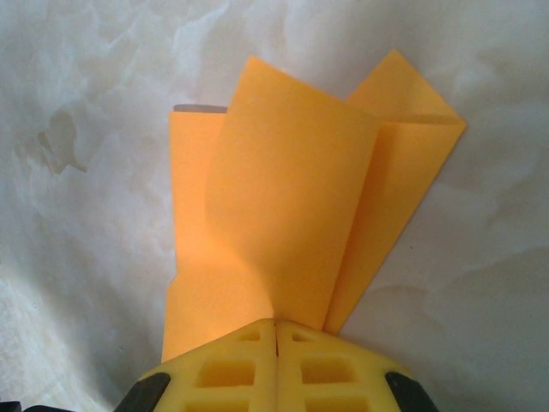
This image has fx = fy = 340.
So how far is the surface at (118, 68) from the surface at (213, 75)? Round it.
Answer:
Around 4 centimetres
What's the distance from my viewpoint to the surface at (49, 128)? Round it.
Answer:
Around 15 centimetres
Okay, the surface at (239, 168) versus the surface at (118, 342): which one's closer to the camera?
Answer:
The surface at (239, 168)
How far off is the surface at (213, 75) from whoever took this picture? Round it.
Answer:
Around 9 centimetres
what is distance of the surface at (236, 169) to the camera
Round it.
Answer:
Around 8 centimetres
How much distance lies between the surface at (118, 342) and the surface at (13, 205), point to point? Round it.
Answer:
Around 12 centimetres
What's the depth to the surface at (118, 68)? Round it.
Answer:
Around 11 centimetres
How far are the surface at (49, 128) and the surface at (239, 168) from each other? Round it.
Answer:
Around 12 centimetres
